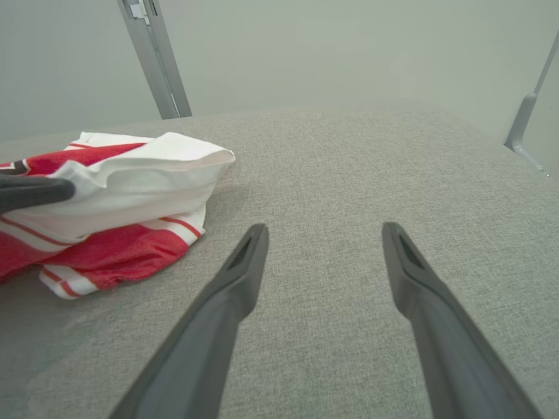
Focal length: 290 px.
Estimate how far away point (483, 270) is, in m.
0.195
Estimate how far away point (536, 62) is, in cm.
76.6
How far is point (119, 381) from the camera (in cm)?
14.8
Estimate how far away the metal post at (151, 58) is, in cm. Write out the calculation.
Actual size ≈ 7.3 cm
Endpoints: (140, 63), (172, 52)
Size in pixels = √((172 − 140)² + (63 − 52)²) = 34 px
Distance = focal length × actual size / size in pixels = 290 × 7.3 / 34 = 62.3 cm
